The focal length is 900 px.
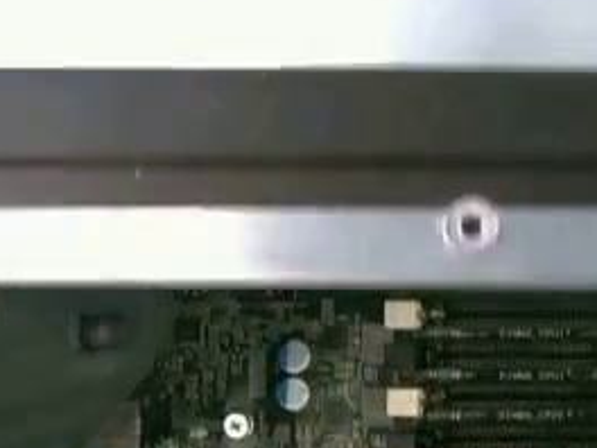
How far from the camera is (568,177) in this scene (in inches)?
2.96

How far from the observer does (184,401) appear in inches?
8.96

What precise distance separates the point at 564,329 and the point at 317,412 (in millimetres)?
65

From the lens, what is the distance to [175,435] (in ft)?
0.74

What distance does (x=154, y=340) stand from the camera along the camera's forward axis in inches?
7.10

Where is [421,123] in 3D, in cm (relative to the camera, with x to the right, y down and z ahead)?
(1.1, -0.9, 7.6)

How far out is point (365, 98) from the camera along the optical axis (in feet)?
0.25

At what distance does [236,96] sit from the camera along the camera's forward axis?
7.8 cm

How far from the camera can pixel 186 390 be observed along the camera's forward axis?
228 mm

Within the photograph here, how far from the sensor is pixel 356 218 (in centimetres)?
7.7

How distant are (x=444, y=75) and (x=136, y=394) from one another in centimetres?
16.4

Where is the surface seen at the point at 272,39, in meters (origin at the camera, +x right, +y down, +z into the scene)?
(-0.007, -0.052, 0.260)

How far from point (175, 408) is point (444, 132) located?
0.546ft

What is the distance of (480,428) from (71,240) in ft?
0.52

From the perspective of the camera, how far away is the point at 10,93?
0.266ft

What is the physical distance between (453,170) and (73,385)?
9.1 centimetres

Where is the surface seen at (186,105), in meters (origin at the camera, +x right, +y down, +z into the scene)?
(-0.009, -0.010, 0.079)

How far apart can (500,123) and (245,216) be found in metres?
0.02
